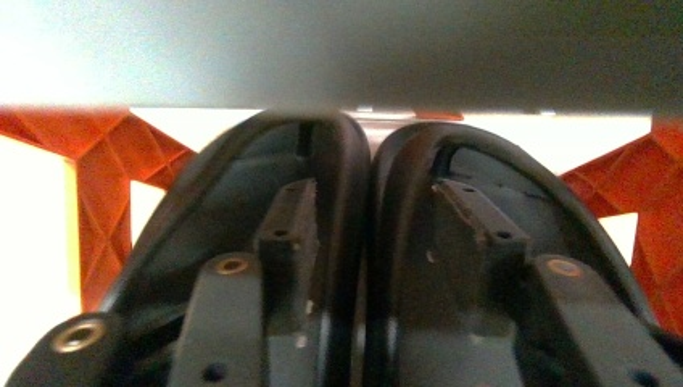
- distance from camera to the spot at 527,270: 7.1 centimeters
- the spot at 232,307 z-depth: 5.8 centimeters
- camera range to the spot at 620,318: 5.6 centimeters
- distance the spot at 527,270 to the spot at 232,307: 5.8 centimeters
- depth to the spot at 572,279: 6.5 centimeters
